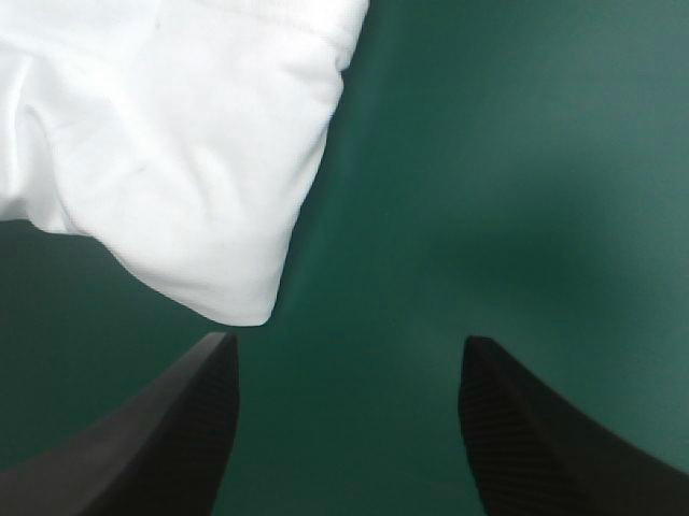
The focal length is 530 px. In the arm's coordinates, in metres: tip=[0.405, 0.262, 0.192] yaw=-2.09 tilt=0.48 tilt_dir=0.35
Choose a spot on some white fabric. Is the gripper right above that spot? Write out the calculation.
White fabric: at (164, 123)
Going straight down, the gripper lands at: (439, 299)
Error right in the picture ≈ -0.112 m
Error up in the picture ≈ 0.071 m
Picture right, in the arm's axes = (cos(yaw), sin(yaw)) = (cos(-2.09), sin(-2.09)) = (-0.496, -0.868)
Picture up, in the arm's axes = (-sin(yaw), cos(yaw)) = (0.868, -0.496)
Move = error right × picture right + error up × picture up = -0.112 × (-0.496, -0.868) + 0.071 × (0.868, -0.496) = (0.117, 0.062) m
Goal = tip + move = (0.405, 0.262) + (0.117, 0.062) = (0.522, 0.324) m
Length of the move = √(0.117² + 0.062²) = 0.132 m
Lined up (within 0.02 m)? 0.132 ≥ 0.02, so no
